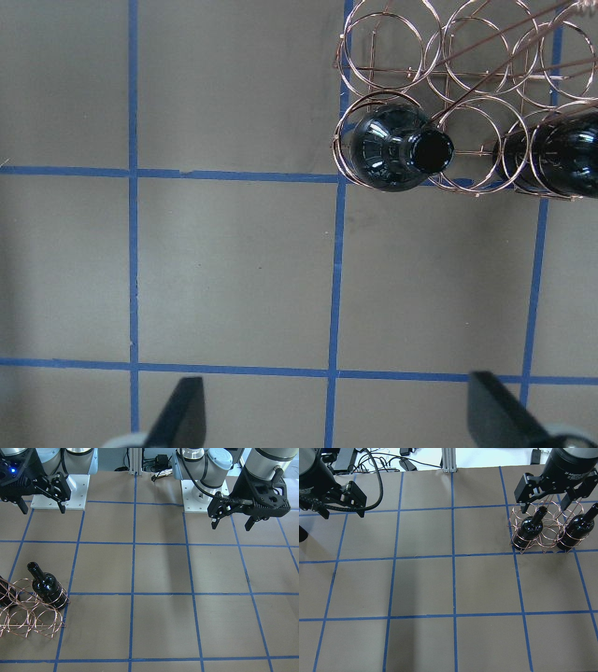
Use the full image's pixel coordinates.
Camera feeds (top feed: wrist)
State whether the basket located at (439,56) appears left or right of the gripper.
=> Right, that's it.
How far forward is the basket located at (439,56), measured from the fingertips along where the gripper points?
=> About 31.0 centimetres, forward only.
